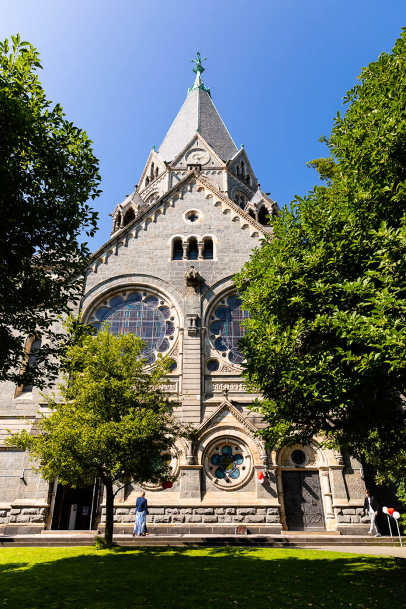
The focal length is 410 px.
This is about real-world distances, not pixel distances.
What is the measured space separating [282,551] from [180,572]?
4.89m

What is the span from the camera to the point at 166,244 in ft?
85.8

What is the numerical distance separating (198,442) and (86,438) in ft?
26.2

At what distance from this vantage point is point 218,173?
39312 mm

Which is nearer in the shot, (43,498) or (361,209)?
(361,209)

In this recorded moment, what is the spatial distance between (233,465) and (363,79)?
1712cm

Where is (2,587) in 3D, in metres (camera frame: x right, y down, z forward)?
(-4.27, 6.01, 8.77)

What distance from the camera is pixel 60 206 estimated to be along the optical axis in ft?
36.1

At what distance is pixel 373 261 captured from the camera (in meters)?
9.83

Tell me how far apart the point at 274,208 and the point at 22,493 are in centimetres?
2701

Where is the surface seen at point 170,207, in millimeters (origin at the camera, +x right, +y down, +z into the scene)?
(-2152, -6477, 27672)

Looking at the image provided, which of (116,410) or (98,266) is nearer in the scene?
(116,410)

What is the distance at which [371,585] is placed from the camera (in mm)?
9055

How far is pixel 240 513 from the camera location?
1892 centimetres

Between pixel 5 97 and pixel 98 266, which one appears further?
pixel 98 266

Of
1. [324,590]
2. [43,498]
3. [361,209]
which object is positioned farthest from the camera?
[43,498]

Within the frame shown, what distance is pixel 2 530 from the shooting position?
18.6 meters

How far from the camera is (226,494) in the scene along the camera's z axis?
19.6 m

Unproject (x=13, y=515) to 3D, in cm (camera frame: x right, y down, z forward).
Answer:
(-867, 966, 1888)

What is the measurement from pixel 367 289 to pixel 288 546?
11.9 m

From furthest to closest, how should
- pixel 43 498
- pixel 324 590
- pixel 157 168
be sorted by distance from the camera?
pixel 157 168 > pixel 43 498 > pixel 324 590

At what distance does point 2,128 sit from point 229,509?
1752cm

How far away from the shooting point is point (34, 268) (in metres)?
11.0
